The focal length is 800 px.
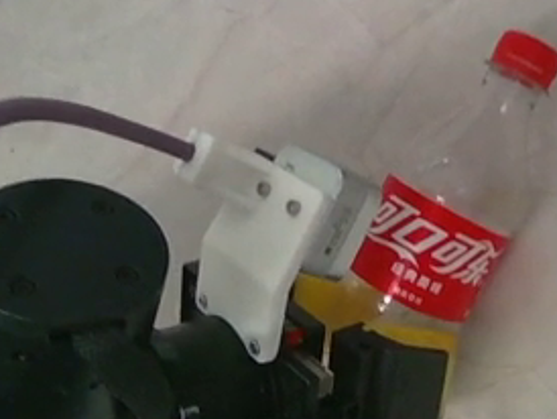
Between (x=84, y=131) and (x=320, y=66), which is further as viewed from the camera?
(x=84, y=131)

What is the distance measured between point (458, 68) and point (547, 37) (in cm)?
5.3

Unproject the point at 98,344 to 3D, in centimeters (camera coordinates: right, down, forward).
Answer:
(-4.5, 3.4, 21.3)

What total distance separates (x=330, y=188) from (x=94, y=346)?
100mm

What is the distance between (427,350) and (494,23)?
185 millimetres

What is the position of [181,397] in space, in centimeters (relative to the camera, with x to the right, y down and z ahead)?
(-3.2, 6.4, 28.1)

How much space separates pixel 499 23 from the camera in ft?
1.325

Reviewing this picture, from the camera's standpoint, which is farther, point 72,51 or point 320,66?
point 72,51

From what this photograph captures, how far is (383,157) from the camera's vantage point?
0.440 m

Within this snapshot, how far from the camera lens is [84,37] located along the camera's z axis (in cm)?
71.8

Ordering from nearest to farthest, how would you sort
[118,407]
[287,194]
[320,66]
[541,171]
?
[118,407], [287,194], [541,171], [320,66]

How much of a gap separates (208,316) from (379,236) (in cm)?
7.5

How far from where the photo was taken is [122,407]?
240mm

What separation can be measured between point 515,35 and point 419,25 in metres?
0.116

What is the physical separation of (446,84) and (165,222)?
0.236 metres

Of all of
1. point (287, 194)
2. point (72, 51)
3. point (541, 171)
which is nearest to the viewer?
point (287, 194)

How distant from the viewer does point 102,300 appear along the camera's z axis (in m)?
0.217

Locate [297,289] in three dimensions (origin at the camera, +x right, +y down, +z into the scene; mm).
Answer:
(9, 35, 356)

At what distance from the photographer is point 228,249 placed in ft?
0.976

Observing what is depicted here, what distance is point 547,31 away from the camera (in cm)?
38.1

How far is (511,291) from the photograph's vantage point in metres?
0.364

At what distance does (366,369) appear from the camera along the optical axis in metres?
0.306

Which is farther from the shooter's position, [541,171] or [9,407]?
[541,171]
